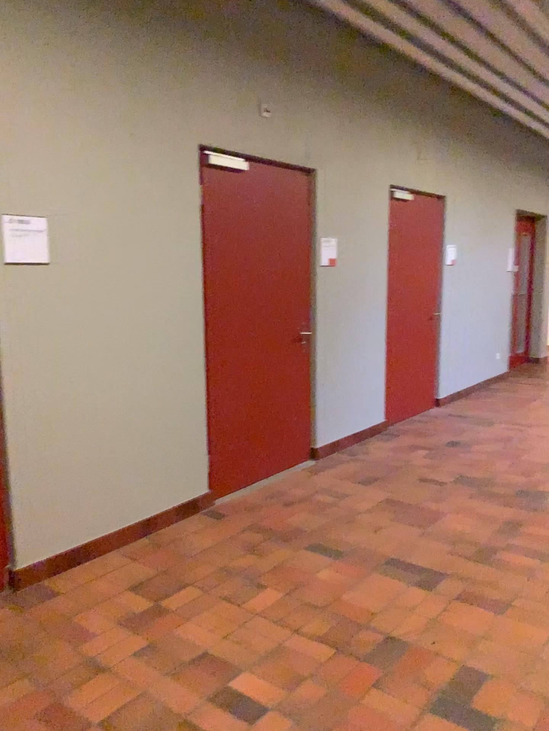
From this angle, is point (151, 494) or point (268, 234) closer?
point (151, 494)

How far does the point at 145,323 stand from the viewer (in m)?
3.34

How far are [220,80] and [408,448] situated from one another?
10.2 feet

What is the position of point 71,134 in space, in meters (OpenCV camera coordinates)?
(-0.95, -1.05, 2.87)

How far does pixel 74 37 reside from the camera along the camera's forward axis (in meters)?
2.84

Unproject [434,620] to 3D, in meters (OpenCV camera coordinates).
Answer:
(0.67, 1.09, 2.51)

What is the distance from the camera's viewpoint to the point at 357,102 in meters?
4.82

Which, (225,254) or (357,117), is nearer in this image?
(225,254)

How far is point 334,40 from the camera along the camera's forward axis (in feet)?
14.9

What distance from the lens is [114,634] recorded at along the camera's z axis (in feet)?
8.00

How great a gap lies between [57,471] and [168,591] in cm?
79

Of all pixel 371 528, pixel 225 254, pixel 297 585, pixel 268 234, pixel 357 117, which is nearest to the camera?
pixel 297 585

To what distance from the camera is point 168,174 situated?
338 centimetres

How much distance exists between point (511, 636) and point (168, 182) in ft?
9.04

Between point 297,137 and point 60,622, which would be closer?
point 60,622

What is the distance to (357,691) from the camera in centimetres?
210

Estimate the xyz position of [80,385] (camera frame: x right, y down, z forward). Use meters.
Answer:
(-0.96, 0.14, 3.02)

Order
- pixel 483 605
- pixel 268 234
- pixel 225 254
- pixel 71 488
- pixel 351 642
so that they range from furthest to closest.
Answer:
1. pixel 268 234
2. pixel 225 254
3. pixel 71 488
4. pixel 483 605
5. pixel 351 642

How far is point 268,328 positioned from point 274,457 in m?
0.94

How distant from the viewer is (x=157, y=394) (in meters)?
3.44

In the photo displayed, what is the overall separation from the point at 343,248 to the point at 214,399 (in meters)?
1.79

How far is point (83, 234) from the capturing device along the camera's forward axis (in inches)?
117

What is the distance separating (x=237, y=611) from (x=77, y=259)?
5.87 ft
